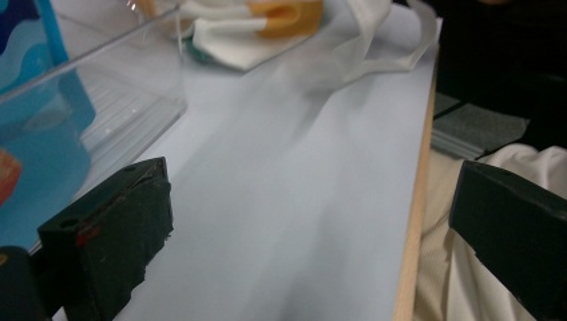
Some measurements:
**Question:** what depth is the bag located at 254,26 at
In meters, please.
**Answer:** About 0.257 meters.

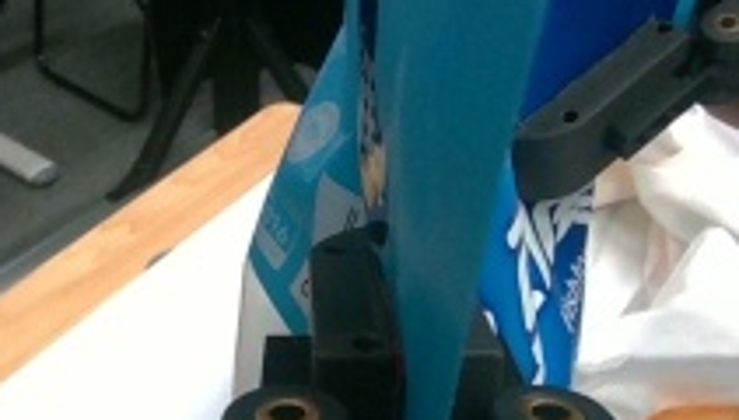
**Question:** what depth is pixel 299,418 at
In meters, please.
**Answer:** About 0.074 meters.

